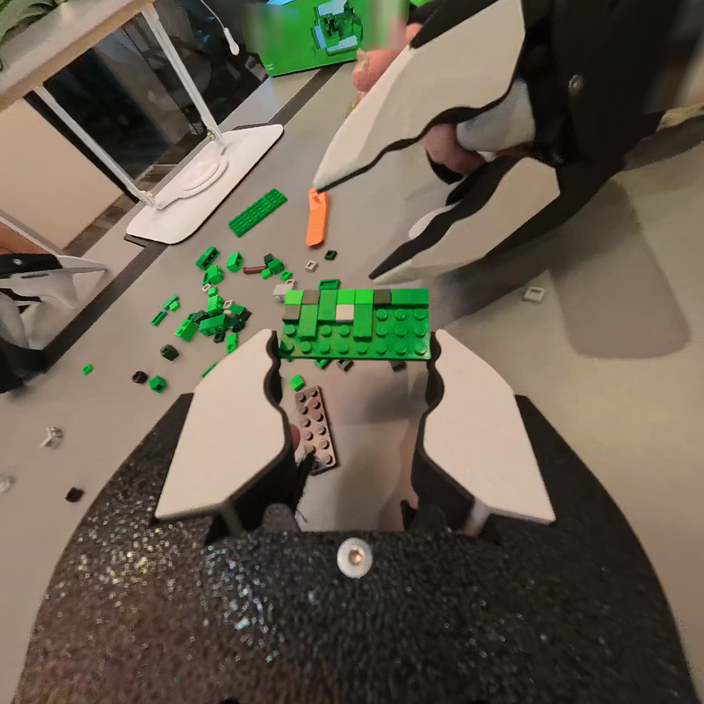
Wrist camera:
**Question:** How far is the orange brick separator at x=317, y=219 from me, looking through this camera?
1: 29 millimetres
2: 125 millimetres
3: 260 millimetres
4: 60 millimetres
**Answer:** 3

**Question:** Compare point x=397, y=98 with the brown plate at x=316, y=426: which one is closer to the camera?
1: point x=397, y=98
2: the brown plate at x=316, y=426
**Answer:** 1

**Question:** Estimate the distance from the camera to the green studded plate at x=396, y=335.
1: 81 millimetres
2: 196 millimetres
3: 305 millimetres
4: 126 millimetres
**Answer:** 4

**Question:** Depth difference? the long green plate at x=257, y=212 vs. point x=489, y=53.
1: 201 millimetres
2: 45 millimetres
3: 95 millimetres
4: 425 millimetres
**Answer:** 1

